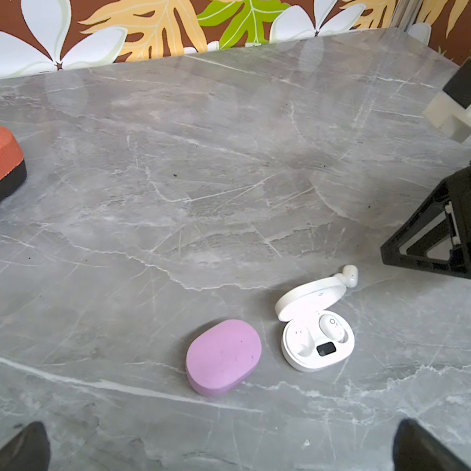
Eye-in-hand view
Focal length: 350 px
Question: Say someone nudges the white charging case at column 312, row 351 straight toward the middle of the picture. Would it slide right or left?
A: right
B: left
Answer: B: left

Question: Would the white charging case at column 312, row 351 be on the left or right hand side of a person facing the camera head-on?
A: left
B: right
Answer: A: left

